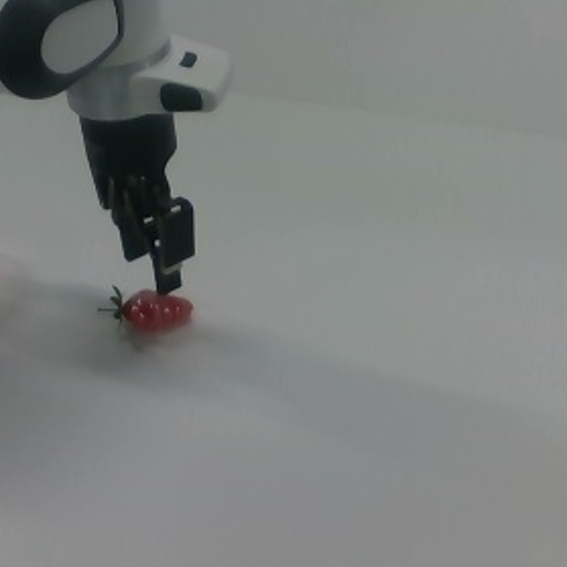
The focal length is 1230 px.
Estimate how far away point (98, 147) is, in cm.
96.5
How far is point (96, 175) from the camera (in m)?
1.064
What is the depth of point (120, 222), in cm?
107.0
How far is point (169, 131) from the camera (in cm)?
97.6
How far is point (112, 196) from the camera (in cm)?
103.1
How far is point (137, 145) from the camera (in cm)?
95.7
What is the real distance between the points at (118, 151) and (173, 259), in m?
0.102
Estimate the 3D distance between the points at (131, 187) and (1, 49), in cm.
21.8
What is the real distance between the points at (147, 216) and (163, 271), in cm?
5.1
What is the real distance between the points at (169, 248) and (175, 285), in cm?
5.9
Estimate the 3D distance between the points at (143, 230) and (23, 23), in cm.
24.8
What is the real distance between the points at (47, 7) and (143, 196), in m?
0.218
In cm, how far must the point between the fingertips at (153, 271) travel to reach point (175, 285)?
4.3
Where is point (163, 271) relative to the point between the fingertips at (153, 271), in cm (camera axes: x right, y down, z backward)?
0.9, -0.5, 4.5
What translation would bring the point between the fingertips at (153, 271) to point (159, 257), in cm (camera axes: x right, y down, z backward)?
0.6, -1.8, 6.0
